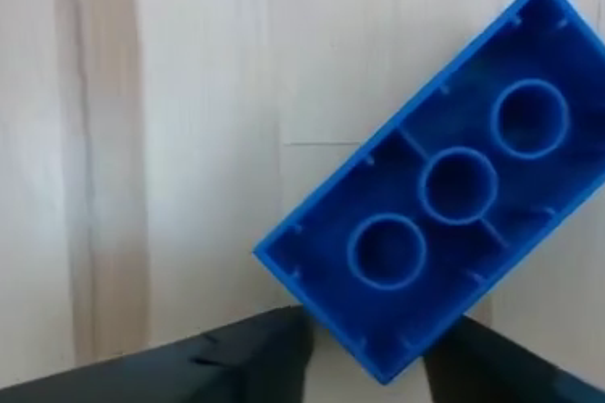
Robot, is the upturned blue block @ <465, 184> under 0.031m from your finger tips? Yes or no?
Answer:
No.
